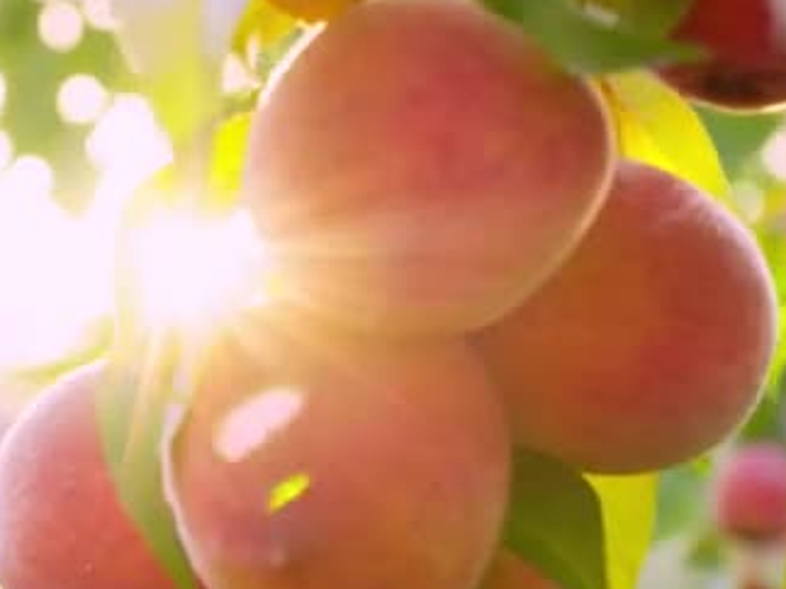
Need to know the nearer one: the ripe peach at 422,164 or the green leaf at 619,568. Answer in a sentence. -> Between the ripe peach at 422,164 and the green leaf at 619,568, the lens is nearest to the ripe peach.
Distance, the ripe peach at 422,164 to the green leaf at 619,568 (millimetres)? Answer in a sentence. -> A string stretched from the ripe peach at 422,164 to the green leaf at 619,568 would measure 173mm.
